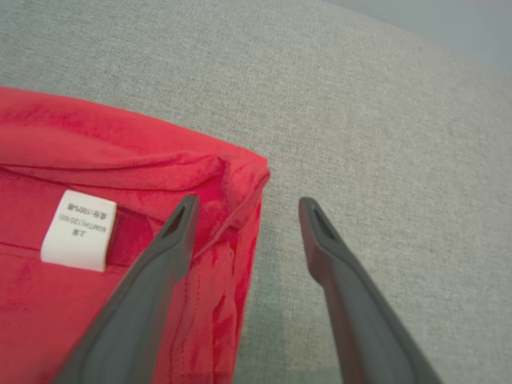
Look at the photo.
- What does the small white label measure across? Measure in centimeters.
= 2.4
